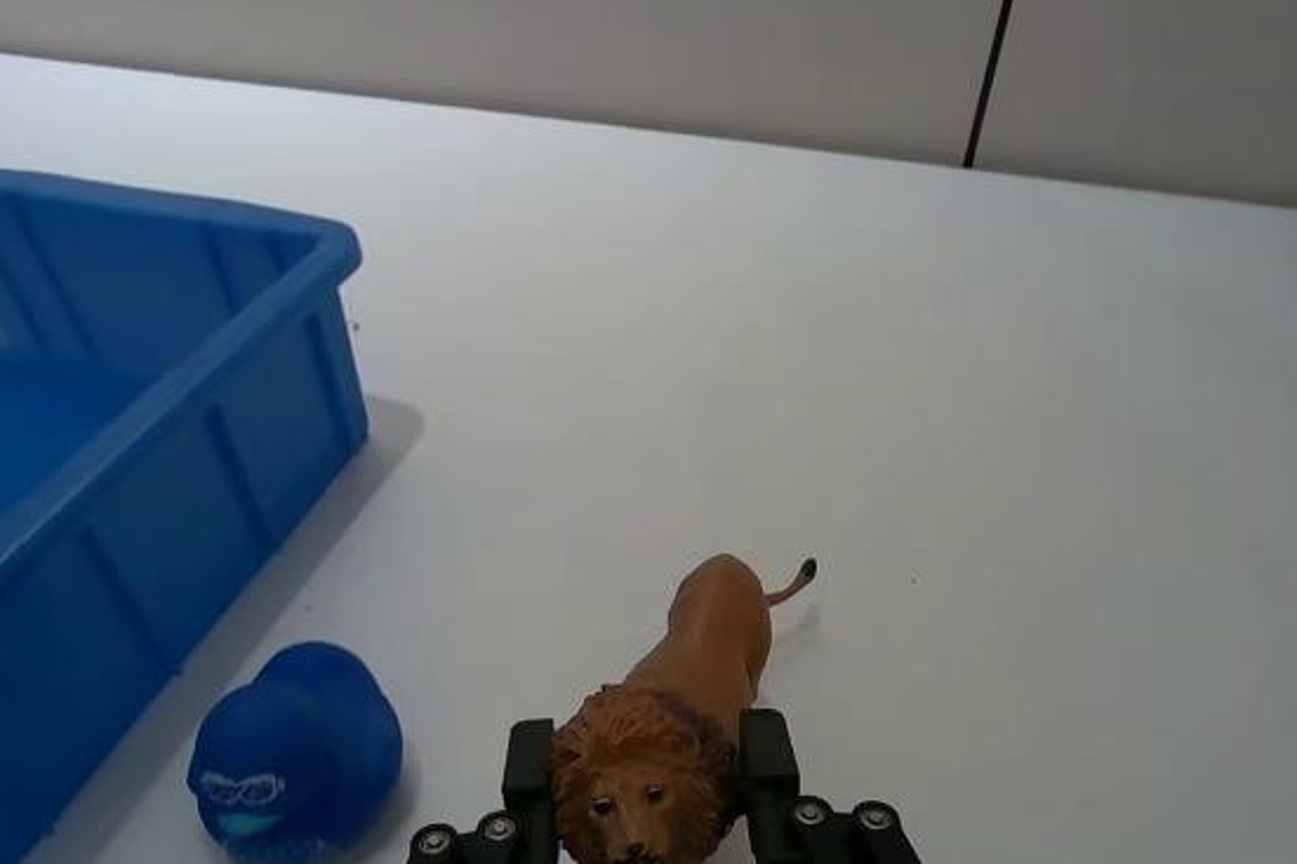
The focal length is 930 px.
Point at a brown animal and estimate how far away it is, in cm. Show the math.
Location: (643, 759)
Endpoints: (587, 699), (735, 747)
Apparent size = √((735 - 587)² + (747 - 699)²) = 156 px
Physical size ≈ 2.7 cm
Depth = focal length · physical size / apparent size = 930 · 2.7 / 156 = 16.1 cm
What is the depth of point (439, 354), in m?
0.352
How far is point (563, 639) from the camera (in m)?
0.252
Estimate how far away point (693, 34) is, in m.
0.464
